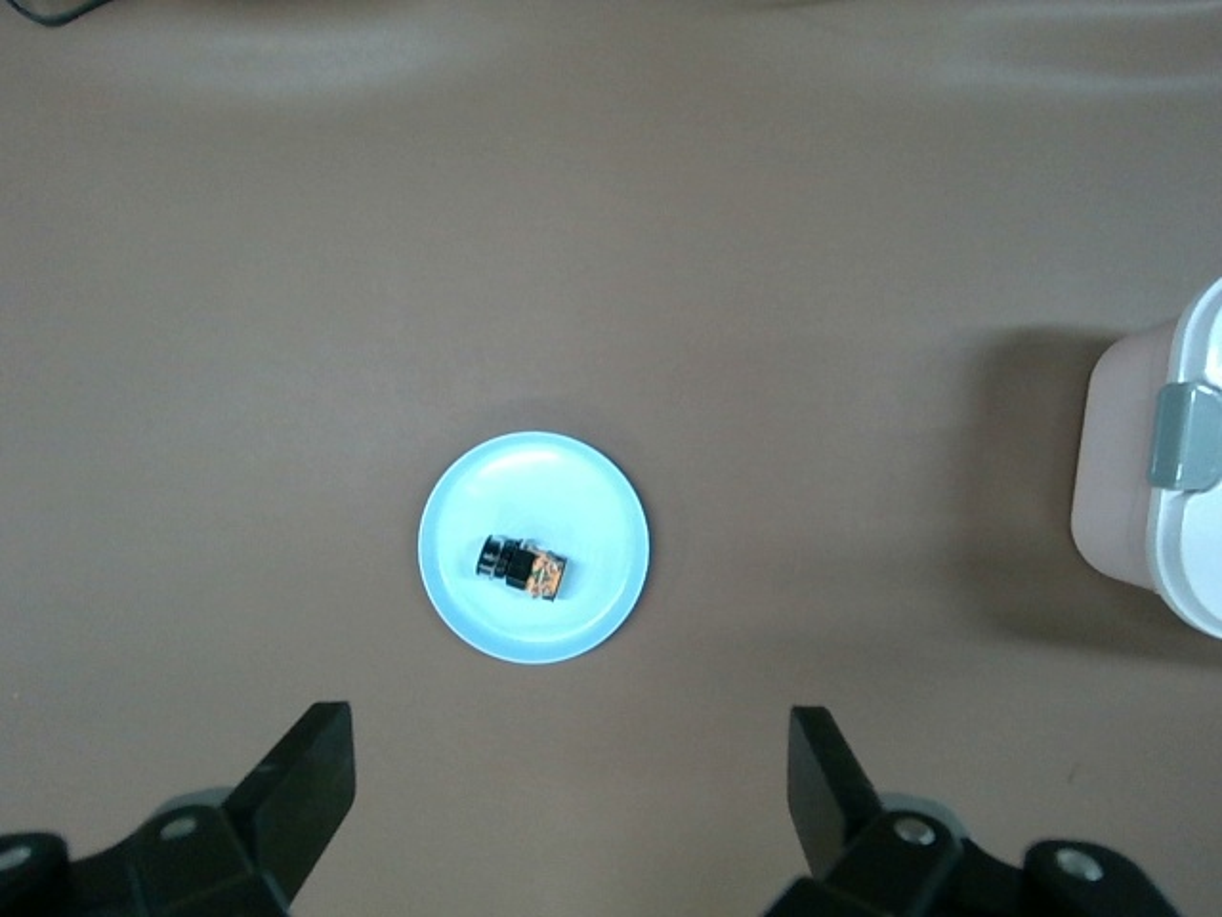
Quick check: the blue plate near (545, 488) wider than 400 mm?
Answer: No.
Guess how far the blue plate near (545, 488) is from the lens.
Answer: 60.6 cm.
